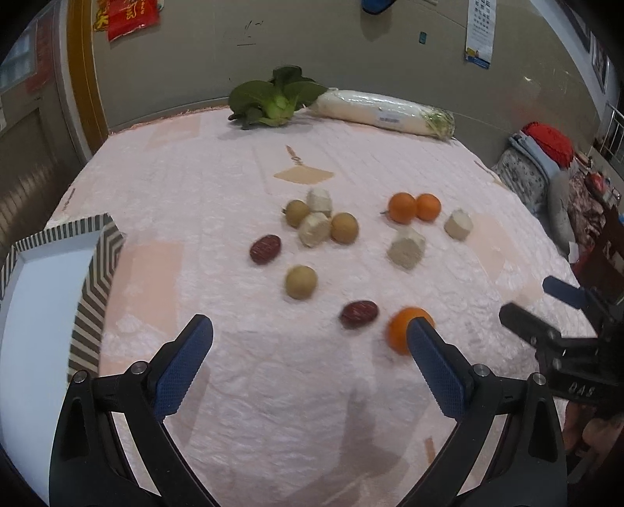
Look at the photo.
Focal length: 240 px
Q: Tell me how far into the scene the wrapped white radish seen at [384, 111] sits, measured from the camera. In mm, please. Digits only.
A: 385
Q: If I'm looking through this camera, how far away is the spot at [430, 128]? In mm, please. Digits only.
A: 401
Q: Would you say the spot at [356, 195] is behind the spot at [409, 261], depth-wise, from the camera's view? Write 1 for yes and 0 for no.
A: 1
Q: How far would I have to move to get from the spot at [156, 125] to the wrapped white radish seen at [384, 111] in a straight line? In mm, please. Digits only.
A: 488
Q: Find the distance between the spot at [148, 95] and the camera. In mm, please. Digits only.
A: 466
